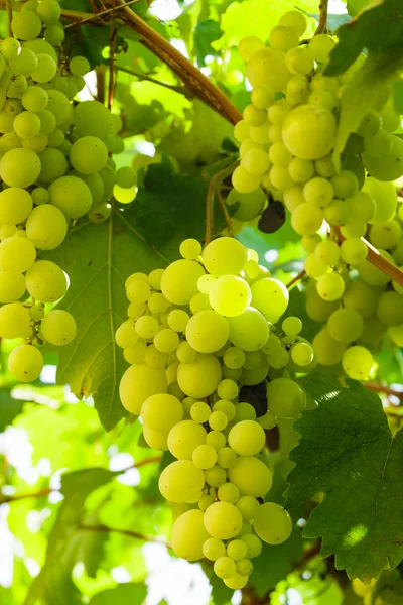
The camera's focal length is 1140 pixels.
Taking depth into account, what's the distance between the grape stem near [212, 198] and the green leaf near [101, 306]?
They're about 10.3 cm apart.

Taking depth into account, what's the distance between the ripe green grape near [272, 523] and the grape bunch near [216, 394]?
They're about 5.8 cm apart.

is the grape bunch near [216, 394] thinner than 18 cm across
yes

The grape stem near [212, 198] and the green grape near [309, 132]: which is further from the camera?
The grape stem is the farther one.

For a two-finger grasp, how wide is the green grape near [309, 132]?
About 2.1 cm, judging by the image.

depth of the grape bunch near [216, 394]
Depth: 47.4 cm.

